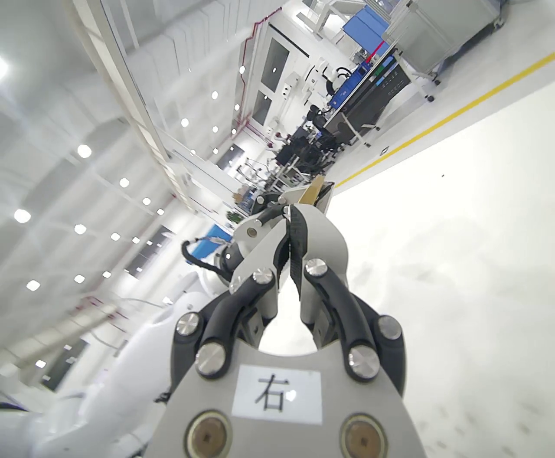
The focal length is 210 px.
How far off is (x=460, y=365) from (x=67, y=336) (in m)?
6.556

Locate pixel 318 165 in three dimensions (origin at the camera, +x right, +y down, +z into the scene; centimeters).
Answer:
(84.7, -115.1, 468.1)

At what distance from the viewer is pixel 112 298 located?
5328 mm

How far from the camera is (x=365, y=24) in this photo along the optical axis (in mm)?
3549

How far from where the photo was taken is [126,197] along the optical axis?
15.008 feet

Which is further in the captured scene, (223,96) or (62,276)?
(223,96)

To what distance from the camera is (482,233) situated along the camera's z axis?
0.689 ft

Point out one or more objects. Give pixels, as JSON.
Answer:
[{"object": "padlock", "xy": [313, 191]}]

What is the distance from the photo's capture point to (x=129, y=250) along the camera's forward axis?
5.693 m

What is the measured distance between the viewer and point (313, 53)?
16.717 feet

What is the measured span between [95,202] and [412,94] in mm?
5679

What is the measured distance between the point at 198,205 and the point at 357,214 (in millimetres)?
6415

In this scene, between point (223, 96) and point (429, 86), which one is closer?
point (429, 86)

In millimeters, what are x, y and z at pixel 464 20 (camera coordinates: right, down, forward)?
(1871, -2003, 1903)

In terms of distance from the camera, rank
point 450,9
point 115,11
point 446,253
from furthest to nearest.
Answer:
point 115,11
point 450,9
point 446,253

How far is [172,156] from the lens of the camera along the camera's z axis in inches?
188.23

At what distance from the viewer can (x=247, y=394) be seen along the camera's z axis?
2.40 inches

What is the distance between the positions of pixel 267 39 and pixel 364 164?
4.818 metres
